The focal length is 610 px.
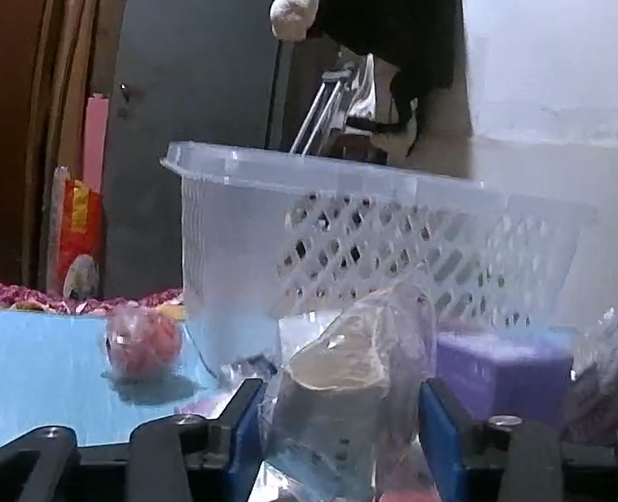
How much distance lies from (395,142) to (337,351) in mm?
1479

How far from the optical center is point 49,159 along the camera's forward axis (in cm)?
241.6

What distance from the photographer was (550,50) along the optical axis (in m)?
1.133

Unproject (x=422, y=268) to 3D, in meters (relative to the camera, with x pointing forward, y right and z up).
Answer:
(0.348, 0.065, -0.010)

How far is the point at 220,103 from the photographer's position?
2.730m

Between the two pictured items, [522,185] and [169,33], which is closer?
[522,185]

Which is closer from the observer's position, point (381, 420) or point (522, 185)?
point (381, 420)

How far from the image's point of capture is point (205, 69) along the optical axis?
266.3 cm

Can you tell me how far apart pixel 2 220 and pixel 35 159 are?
328mm

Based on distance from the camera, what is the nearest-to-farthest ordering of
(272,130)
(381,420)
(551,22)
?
(381,420) → (551,22) → (272,130)

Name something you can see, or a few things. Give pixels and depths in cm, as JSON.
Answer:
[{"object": "grey door", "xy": [197, 68], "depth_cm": 264.8}]

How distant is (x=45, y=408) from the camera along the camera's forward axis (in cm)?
27.5

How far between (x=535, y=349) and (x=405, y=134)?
1395 millimetres

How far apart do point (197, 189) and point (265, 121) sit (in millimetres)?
2566

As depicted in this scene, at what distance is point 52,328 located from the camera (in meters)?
0.385

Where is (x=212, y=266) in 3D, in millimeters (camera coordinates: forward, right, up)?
(336, -54, -9)

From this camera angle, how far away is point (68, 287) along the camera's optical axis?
7.967 feet

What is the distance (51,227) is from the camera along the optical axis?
93.72 inches
